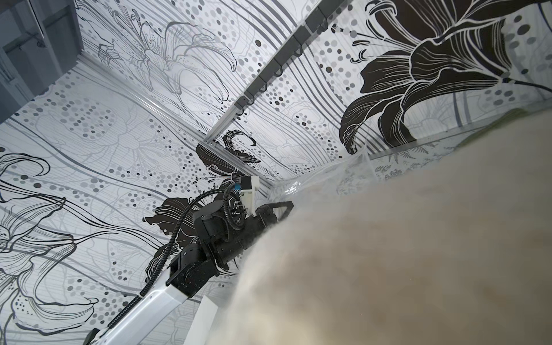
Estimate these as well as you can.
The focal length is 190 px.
Out of point [101, 268] and point [327, 70], closest to the camera is point [327, 70].
The range from the camera to point [79, 240] is 25 inches.
From the viewpoint of this photo, point [304, 126] is 27 inches away.
